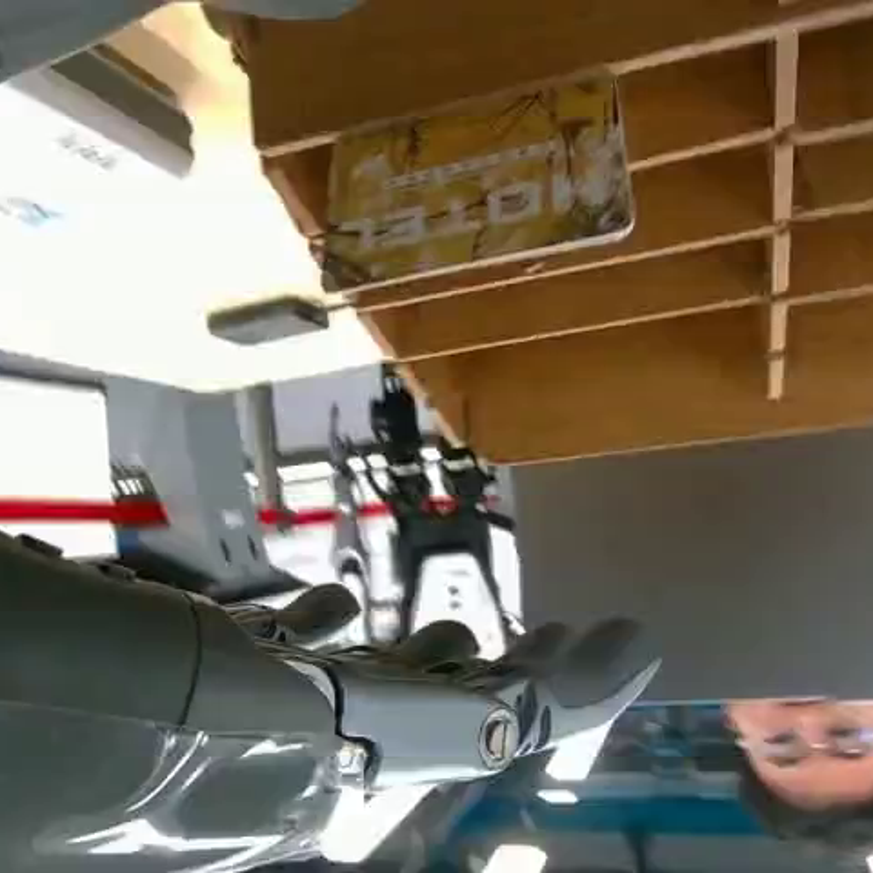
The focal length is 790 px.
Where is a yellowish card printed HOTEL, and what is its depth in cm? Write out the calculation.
Location: (479, 177)
Edges: (328, 210), (624, 151)
Size in pixels = √((624 - 328)² + (210 - 151)²) = 302 px
Physical size ≈ 5.3 cm
Distance = focal length · physical size / size in pixels = 790 · 5.3 / 302 = 13.9 cm
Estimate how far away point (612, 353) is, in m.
0.257
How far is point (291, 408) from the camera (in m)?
4.282
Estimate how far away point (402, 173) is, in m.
0.143
